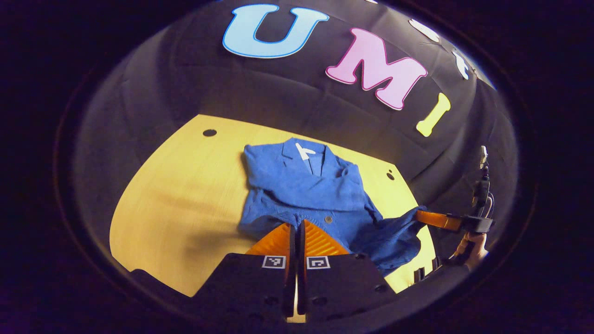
How far is the spot at pixel (x=221, y=190) away from the spot at pixel (x=302, y=164), in m?
Answer:
0.26 m
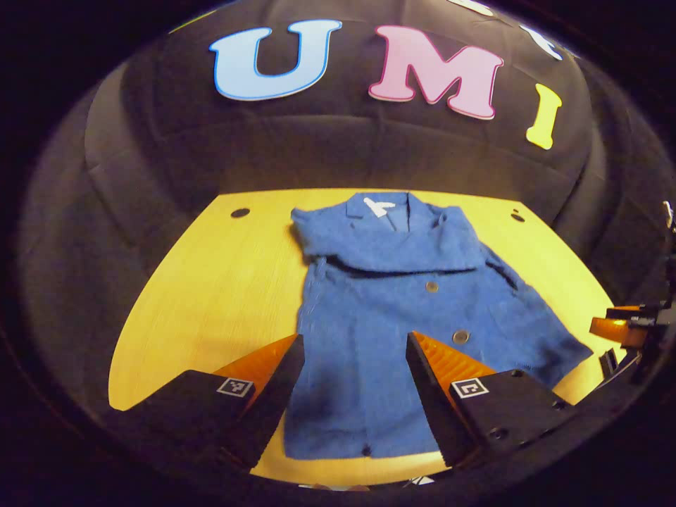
How far is the spot at pixel (x=474, y=189) away from the spot at pixel (x=202, y=293), in m?
Answer:
0.80 m
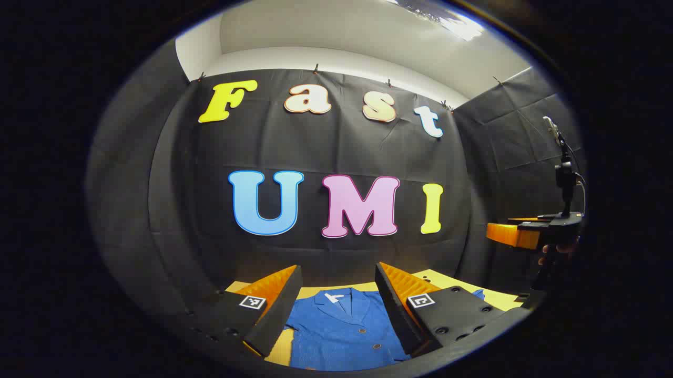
How far is the spot at pixel (x=453, y=186) away from the spot at pixel (x=286, y=107), in m?
Answer:
1.07 m
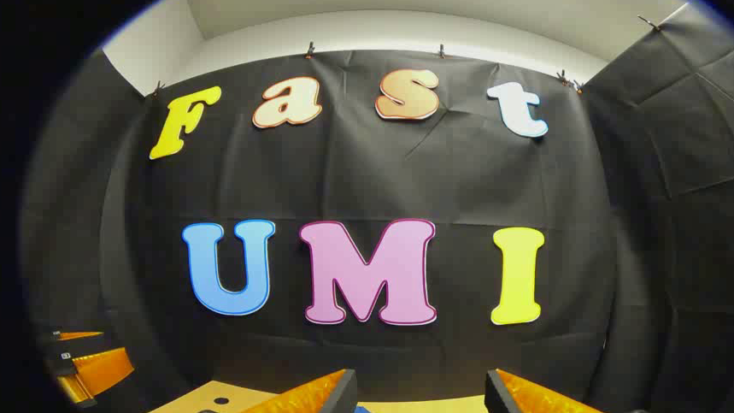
How far is the spot at pixel (x=478, y=373) away from the spot at pixel (x=286, y=260), in m?
Answer:
0.70 m
